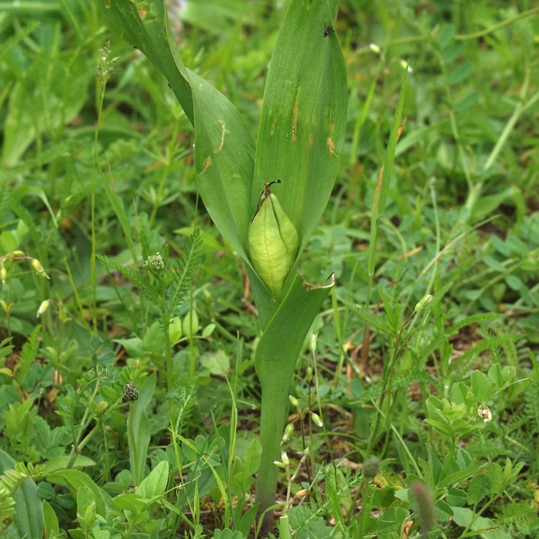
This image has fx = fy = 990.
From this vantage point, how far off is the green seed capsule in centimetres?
about 35.9 cm

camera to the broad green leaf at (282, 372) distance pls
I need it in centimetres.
about 37.1 cm

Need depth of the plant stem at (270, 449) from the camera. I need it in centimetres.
about 38.5 cm

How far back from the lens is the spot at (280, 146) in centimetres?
about 36.3 cm

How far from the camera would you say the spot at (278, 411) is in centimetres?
about 37.9 cm

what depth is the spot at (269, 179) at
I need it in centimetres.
about 36.5 cm

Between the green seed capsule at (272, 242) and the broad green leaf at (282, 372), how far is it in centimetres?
about 5.0 cm

